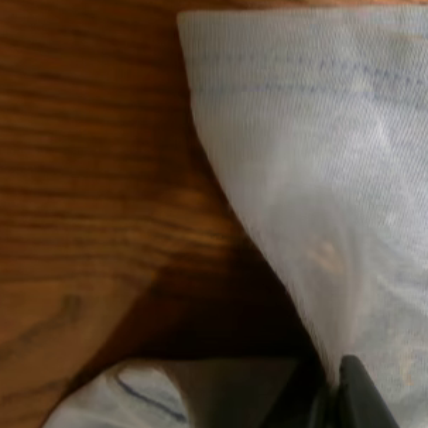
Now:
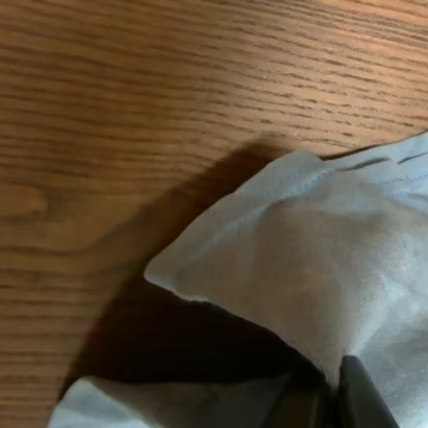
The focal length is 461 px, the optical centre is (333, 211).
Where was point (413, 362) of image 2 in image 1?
out of view
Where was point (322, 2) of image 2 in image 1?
out of view
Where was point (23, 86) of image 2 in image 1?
out of view
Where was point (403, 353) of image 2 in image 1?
out of view
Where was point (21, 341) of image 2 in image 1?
out of view
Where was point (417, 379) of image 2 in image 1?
out of view
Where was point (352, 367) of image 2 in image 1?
on the gripper
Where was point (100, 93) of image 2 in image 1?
out of view
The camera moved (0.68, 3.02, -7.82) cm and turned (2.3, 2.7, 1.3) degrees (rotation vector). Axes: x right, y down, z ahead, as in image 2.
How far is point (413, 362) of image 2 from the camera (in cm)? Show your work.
Same point in image 1: out of view, so can't triangulate
Depth by eye: about 21.4 cm
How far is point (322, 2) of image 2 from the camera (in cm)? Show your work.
Same point in image 1: out of view, so can't triangulate
Depth by eye: about 18.3 cm
